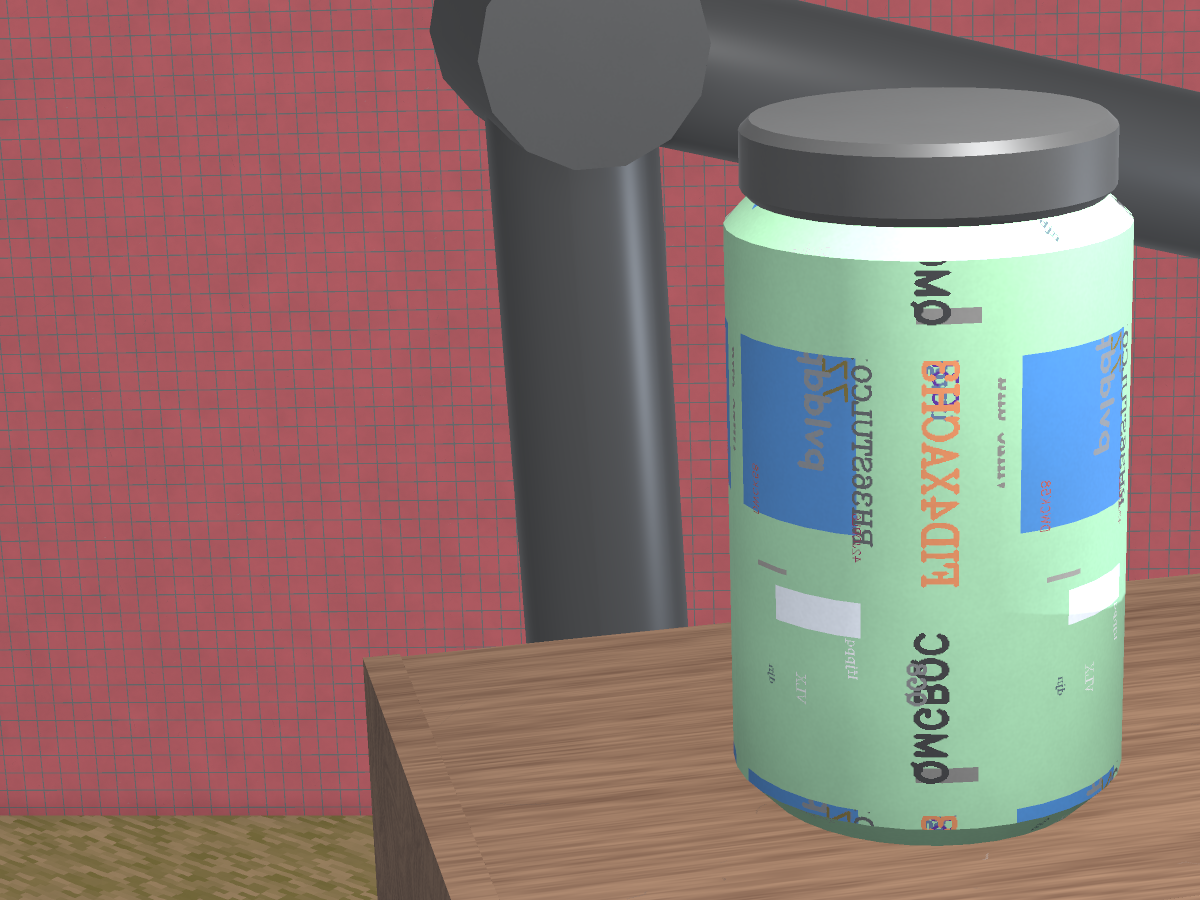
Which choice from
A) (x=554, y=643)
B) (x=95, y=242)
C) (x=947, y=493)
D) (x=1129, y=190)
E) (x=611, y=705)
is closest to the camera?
(x=947, y=493)

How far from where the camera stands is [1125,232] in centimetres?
48.8

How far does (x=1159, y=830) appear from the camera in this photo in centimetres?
50.9

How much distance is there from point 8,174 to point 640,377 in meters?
3.294

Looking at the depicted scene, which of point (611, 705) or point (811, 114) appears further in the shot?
point (611, 705)

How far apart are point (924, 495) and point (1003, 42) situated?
3355mm

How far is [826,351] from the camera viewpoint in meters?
0.479

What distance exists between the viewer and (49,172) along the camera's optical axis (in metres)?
3.894

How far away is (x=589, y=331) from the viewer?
740 mm

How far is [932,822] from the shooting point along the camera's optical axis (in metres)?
0.497

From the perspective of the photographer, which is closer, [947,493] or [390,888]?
[947,493]

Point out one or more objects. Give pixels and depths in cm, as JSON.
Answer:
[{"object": "jar", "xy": [928, 459], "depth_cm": 47.8}]

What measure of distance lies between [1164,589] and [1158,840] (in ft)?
0.479

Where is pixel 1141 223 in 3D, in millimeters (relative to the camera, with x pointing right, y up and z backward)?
(159, 67, -779)

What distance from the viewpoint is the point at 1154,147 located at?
76.8cm

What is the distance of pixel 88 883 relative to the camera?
3.941 metres

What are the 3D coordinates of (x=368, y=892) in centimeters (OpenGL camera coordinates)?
(-33.9, -64.8, -388.0)

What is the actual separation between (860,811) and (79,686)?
373.2 cm
